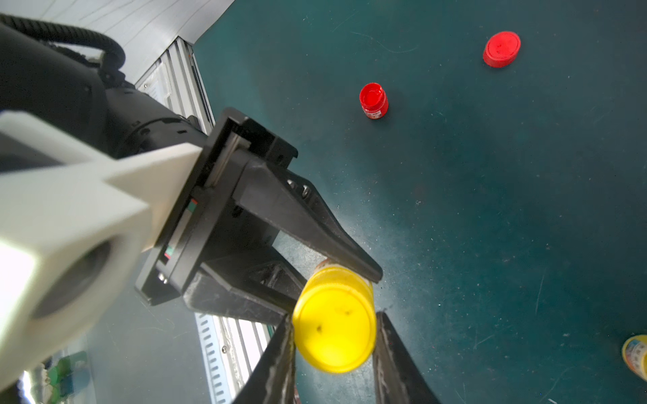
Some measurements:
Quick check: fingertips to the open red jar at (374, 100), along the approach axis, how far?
253 mm
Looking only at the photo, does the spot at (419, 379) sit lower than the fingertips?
yes
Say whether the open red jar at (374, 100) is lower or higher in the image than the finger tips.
higher
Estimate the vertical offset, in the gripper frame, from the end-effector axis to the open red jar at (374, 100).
61 mm up
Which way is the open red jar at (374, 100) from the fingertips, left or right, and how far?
56 mm right
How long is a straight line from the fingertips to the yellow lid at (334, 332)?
12 mm
